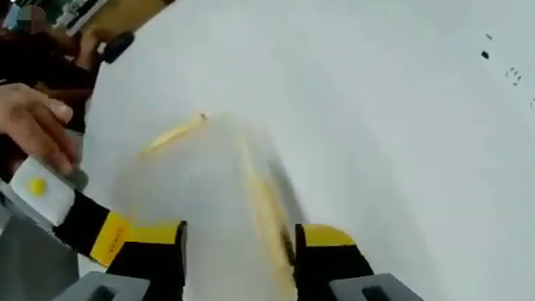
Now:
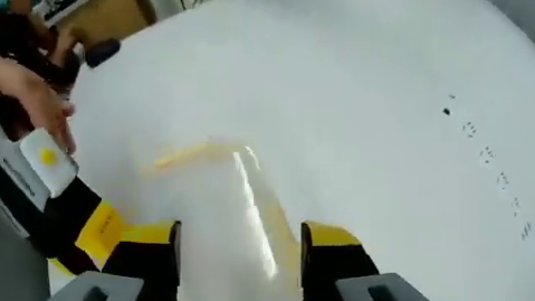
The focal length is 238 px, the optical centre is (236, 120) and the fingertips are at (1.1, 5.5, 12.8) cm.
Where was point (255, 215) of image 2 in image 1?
[259, 193]
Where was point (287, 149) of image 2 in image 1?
[294, 112]
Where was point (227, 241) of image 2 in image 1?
[232, 224]
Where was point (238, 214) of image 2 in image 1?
[242, 192]
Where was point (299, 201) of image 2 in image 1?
[308, 173]
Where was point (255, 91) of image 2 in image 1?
[259, 56]
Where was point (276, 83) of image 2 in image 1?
[282, 45]
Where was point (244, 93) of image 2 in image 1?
[248, 61]
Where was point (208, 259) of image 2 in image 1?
[214, 245]
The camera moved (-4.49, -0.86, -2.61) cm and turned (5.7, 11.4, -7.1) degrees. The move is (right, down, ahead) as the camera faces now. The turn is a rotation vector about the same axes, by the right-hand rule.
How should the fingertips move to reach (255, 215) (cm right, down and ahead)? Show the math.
Same point in image 1: (259, 193)
Lens distortion: small
Without the rotation = (259, 193) rotated by (-5.7, -11.4, 7.1) degrees = (200, 220)
Disparity in x = 200 - 255 = -55 px
Pixels from centre = 200 - 236 = -36 px
Depth = (focal length · move right - pixels from centre · move ahead) / disparity = (238 · (-4.49) - (-36) · (-2.61)) / (-55) = (-1068.62 - 93.96) / (-55) = -1162.58 / (-55) = 21.1 cm
Right of the camera ≈ 1.8 cm
Down from the camera ≈ 9.0 cm
From the fingertips = (right, down, depth) - fingertips = (1.8, 9.0, 21.1) - (1.1, 5.5, 12.8) = (0.7, 3.5, 8.3) cm
Between the fingers? no
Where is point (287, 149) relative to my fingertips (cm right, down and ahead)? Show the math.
Same point in image 1: (294, 112)
Lens distortion: small
Without the rotation = (294, 112) rotated by (-5.7, -11.4, 7.1) degrees = (245, 140)
Disparity in x = 245 - 287 = -42 px
Pixels from centre = 245 - 236 = 9 px
Depth = (focal length · move right - pixels from centre · move ahead) / disparity = (238 · (-4.49) - 9 · (-2.61)) / (-42) = (-1068.62 - (-23.49)) / (-42) = -1045.13 / (-42) = 24.9 cm
Right of the camera ≈ 5.5 cm
Down from the camera ≈ 3.1 cm
From the fingertips = (right, down, depth) - fingertips = (5.5, 3.1, 24.9) - (1.1, 5.5, 12.8) = (4.4, -2.4, 12.1) cm
Between the fingers? no
